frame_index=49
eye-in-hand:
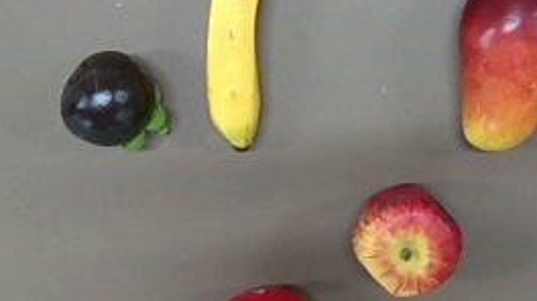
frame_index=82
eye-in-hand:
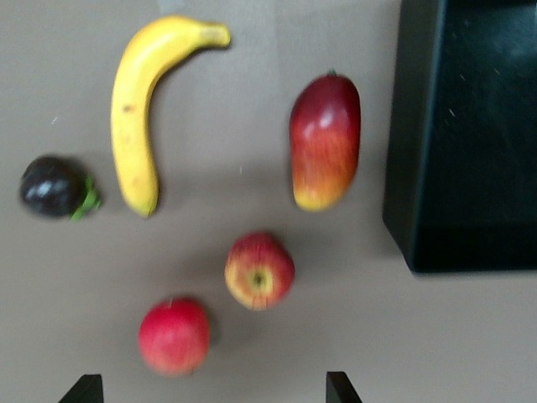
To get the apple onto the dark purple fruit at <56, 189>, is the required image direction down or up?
up
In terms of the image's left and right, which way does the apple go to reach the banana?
left
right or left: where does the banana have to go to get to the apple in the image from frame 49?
right
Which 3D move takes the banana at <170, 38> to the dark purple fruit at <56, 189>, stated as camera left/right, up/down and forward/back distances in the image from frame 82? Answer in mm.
left by 109 / down by 125 / forward by 26
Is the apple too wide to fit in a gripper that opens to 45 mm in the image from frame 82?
yes
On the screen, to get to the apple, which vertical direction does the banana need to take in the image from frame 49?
down
